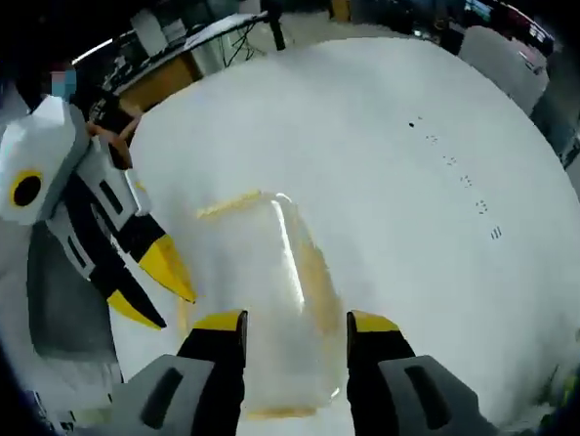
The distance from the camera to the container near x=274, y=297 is two hundred two millimetres.
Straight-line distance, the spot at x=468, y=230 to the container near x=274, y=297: two hundred forty-nine millimetres.
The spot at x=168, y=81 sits one thousand two hundred eighty-eight millimetres from the camera.
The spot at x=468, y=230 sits one hundred eighty-seven millimetres from the camera.
